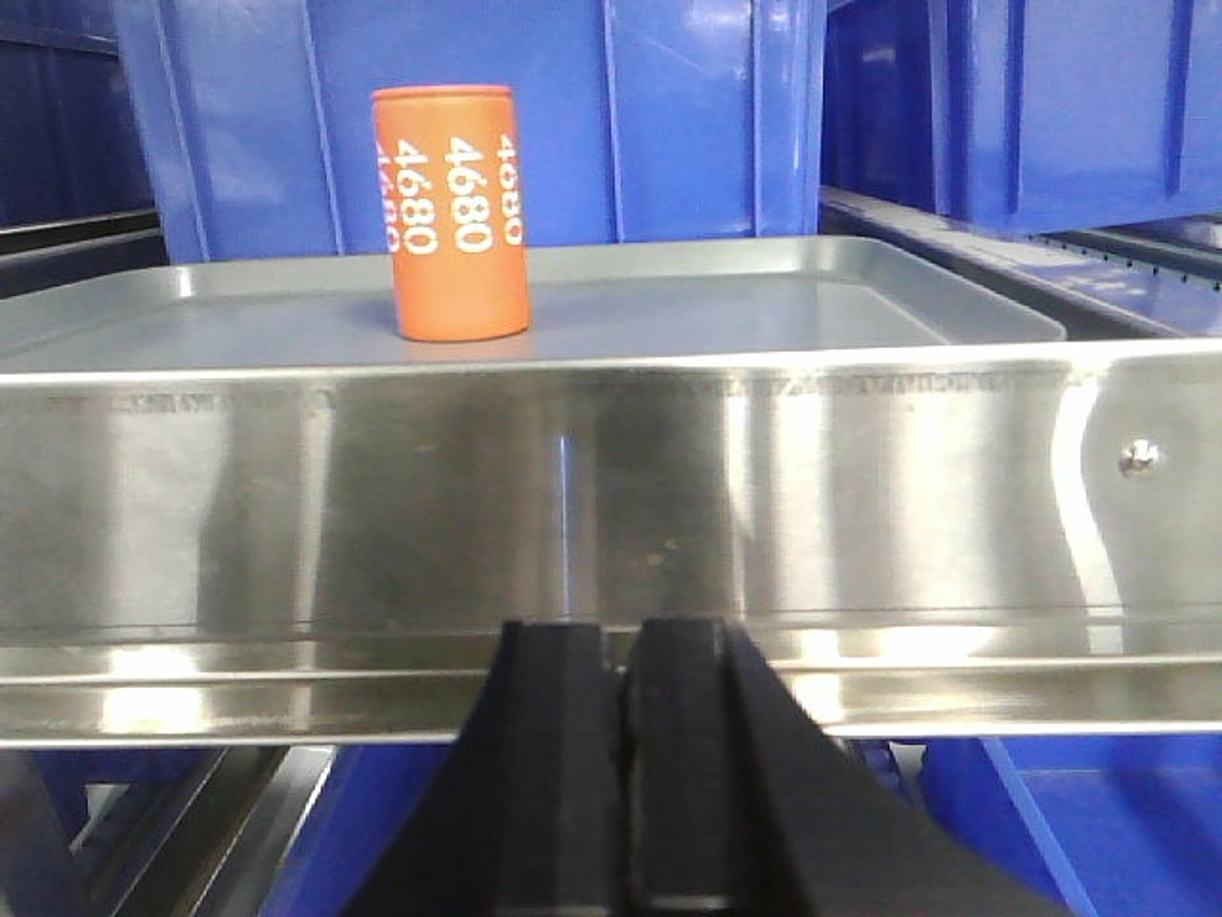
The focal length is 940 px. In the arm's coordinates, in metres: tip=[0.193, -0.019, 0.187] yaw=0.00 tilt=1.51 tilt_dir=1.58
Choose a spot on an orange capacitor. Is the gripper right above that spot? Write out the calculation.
Orange capacitor: pixel (455, 213)
Going straight down, the gripper lands at: (610, 663)
Offset right in the picture ≈ -0.047 m
Offset up in the picture ≈ 0.210 m
Picture right, in the arm's axes = (cos(yaw), sin(yaw)) = (cos(0.00), sin(0.00)) = (1.000, 0.000)
Picture up, in the arm's axes = (-sin(yaw), cos(yaw)) = (0.000, 1.000)
Move = offset right × picture right + offset up × picture up = -0.047 × (1.000, 0.000) + 0.210 × (0.000, 1.000) = (-0.047, 0.210) m
Target = tip + move = (0.193, -0.019) + (-0.047, 0.210) = (0.146, 0.191) m
Length of the move = √((-0.047)² + 0.210²) = 0.215 m
Lined up (within 0.02 m)? 0.215 ≥ 0.02, so no
